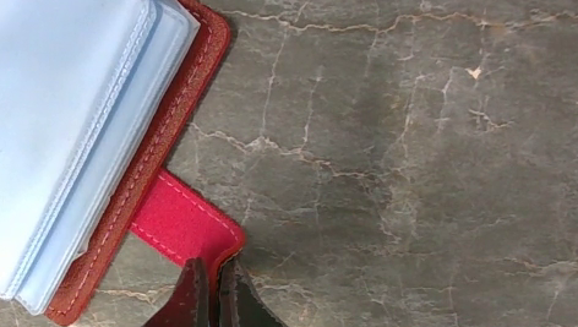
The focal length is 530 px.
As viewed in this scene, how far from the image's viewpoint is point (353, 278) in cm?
15.0

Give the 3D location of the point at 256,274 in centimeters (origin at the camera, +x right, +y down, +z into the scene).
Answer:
(-1.0, 3.2, 15.2)

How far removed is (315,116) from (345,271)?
0.044 meters

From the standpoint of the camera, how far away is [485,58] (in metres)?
0.136

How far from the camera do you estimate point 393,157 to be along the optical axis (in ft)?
0.466

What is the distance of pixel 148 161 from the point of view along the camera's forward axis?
0.141m

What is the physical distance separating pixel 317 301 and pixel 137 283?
54 millimetres

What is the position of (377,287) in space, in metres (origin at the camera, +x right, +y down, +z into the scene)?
(0.025, 0.035, 0.151)

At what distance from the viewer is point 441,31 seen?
0.442ft

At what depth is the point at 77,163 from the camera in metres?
0.130

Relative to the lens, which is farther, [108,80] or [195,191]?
[195,191]

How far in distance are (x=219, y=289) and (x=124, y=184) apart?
0.043 m

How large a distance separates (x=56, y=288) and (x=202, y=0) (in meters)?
0.088

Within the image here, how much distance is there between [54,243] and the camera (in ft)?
0.448

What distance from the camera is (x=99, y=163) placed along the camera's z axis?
0.434 ft

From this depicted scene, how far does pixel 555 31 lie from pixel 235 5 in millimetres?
75

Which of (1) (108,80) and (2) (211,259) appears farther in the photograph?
(2) (211,259)

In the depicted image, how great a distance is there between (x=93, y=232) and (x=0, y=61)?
5.2 centimetres

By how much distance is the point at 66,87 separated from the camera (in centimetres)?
12.7

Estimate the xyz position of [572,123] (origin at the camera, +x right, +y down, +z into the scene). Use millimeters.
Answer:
(68, -9, 138)
